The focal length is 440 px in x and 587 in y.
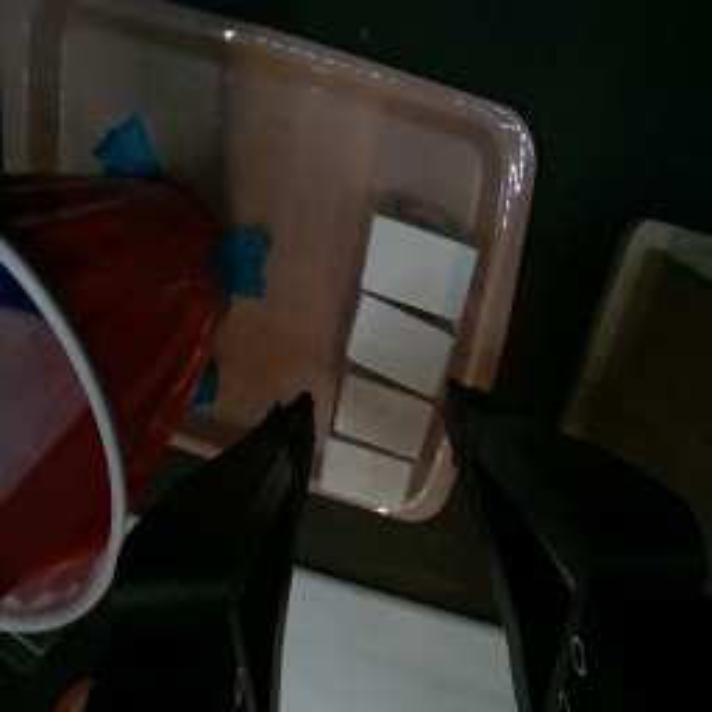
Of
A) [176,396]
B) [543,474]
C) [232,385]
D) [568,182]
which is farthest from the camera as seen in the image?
[232,385]

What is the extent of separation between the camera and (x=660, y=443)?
14.5cm

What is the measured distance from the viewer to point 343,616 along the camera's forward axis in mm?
264

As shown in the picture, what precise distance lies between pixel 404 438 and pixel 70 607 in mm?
117

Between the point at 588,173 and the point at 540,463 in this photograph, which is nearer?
the point at 540,463

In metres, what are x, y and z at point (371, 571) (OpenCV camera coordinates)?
(0.008, 0.094, 0.252)

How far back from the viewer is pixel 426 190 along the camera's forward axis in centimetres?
18.1

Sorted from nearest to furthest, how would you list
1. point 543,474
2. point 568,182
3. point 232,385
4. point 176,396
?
point 543,474 < point 176,396 < point 568,182 < point 232,385

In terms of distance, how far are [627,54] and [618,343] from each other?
83mm

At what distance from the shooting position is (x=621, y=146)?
169mm

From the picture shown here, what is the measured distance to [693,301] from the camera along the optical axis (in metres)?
0.141

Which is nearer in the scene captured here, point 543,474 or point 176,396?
point 543,474

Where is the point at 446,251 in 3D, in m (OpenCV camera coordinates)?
(0.031, -0.027, 0.152)

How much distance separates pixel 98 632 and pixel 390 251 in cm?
29.8

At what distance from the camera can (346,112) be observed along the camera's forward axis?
0.175m

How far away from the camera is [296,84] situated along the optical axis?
0.567 feet

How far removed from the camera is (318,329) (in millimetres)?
205

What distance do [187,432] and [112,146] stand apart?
106 millimetres

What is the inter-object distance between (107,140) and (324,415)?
0.439 feet

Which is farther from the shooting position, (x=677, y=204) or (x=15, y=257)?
(x=677, y=204)

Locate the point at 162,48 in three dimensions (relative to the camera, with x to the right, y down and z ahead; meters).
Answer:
(-0.079, -0.092, 0.174)

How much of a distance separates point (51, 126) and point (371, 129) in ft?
0.454

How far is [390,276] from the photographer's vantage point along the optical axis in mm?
157
